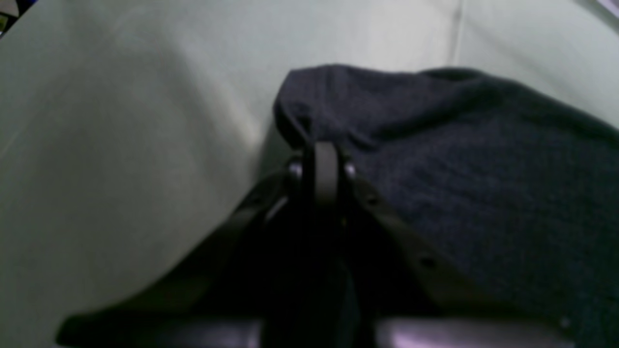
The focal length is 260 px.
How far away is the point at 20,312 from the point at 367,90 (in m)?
0.206

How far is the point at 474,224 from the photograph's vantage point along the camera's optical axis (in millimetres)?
142

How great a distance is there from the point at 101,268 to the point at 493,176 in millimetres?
213

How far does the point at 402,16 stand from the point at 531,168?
168mm

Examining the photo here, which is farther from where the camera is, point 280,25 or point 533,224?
point 280,25

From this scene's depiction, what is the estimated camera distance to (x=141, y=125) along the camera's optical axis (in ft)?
0.510

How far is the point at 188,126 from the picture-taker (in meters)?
0.159

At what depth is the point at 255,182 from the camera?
14.8 cm

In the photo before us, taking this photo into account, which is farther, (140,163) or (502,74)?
(502,74)

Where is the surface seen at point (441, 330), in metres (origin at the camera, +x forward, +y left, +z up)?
(0.041, -0.020, -0.024)

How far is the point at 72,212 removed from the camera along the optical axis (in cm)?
13.0

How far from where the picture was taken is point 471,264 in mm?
134

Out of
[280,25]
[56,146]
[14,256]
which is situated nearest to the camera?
[14,256]

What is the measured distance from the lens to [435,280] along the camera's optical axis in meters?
0.058

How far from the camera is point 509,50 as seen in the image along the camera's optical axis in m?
0.235

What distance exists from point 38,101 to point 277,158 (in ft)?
0.487

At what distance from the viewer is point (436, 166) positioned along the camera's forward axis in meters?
0.153

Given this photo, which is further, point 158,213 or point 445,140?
point 445,140

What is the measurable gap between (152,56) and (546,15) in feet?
1.247

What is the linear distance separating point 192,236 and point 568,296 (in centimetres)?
19.4

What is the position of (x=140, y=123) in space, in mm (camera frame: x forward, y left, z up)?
(156, 104, 32)

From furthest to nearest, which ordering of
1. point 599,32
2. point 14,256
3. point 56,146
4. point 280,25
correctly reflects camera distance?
point 599,32
point 280,25
point 56,146
point 14,256

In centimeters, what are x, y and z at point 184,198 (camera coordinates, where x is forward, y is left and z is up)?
(14.0, 7.0, -1.1)
